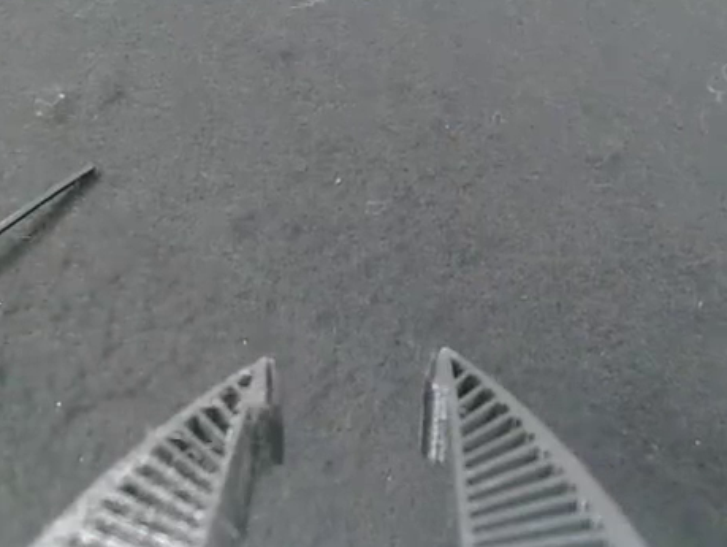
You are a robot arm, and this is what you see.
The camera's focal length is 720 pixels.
Prompt: How far away does point (515, 443) sit from the point where this was shot?
Response: about 0.113 m

Prompt: So how far away from us is point (455, 46) in this picture?
Response: about 0.292 m

Prompt: Looking at this photo, would you say point (377, 528) is nearer to the camera than point (542, 498)? (yes/no)
Response: no

